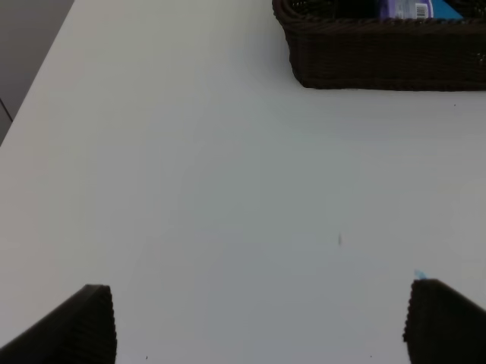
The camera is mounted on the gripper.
pixel (192, 182) distance from viewpoint - 456 mm.
the dark basket at (379, 57) z distance from camera - 476 mm.
pixel (165, 219) distance from lens - 430 mm.
pixel (12, 193) depth from viewpoint - 443 mm.
pixel (272, 146) observed depth - 479 mm.
distance camera to pixel (95, 227) - 427 mm.
